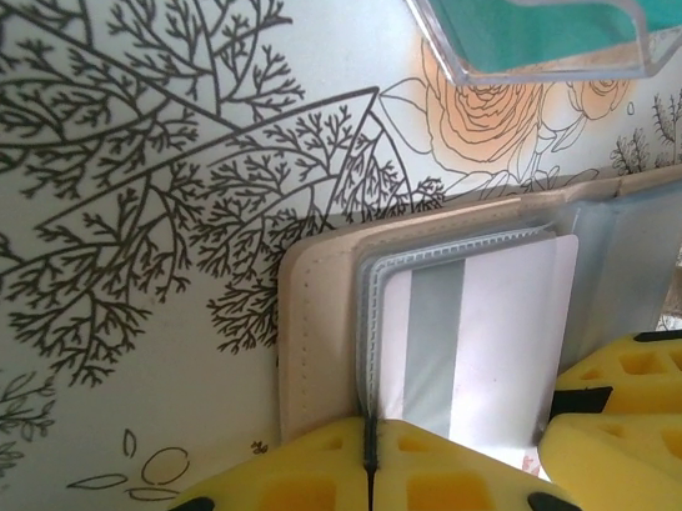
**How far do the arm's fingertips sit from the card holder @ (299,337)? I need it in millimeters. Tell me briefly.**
Close to 29 mm.

